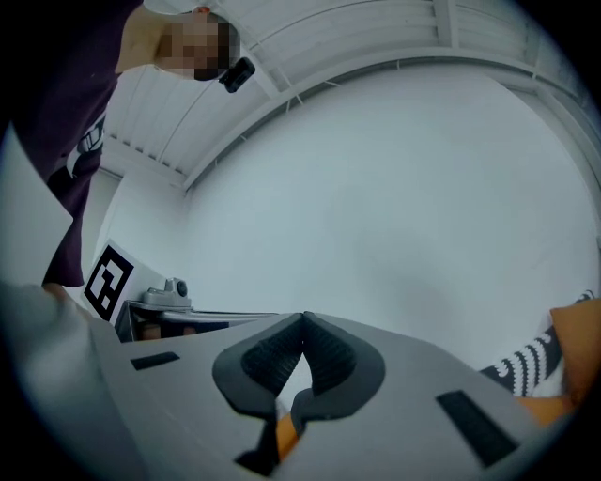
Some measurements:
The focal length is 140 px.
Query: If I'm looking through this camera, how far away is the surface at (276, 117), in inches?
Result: 46.6
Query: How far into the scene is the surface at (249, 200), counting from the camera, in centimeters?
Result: 97.9
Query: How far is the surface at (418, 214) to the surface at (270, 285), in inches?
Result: 29.9
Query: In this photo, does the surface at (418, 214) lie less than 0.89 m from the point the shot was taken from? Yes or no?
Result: Yes
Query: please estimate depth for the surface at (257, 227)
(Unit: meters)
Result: 0.866
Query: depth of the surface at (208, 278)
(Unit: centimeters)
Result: 102.1
